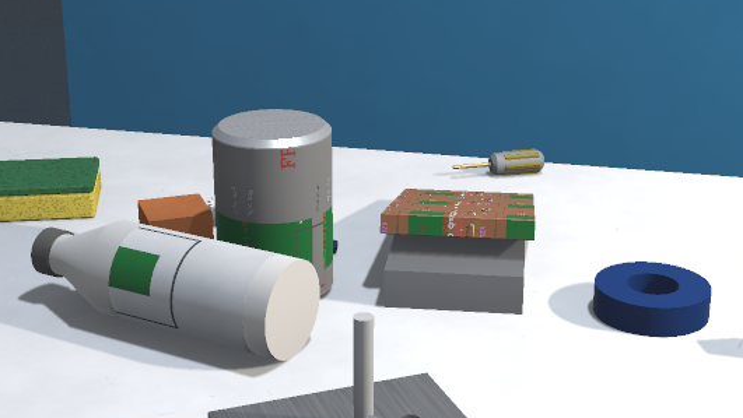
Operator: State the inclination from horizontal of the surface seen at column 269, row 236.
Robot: approx. 90°
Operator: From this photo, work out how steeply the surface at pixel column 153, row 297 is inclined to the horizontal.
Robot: approx. 85°
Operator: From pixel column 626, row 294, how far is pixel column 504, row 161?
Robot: approx. 10.7 inches
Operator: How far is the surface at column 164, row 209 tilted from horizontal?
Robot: approx. 0°
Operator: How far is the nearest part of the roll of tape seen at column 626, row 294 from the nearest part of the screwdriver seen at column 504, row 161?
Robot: approx. 8.8 inches
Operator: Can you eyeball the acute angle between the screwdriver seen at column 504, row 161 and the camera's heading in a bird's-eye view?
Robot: approx. 77°
